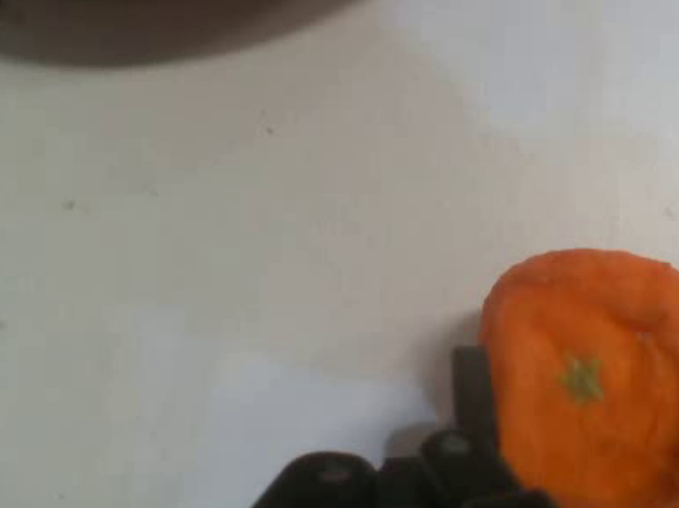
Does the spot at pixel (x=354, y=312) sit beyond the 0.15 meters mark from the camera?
yep
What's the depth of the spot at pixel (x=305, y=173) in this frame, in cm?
26.5 centimeters
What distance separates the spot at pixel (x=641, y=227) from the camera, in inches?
10.2 inches
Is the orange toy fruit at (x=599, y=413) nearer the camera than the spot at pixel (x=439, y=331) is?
yep
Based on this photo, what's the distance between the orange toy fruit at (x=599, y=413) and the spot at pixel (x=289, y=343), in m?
0.099 meters
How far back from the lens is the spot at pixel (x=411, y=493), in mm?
139 millimeters
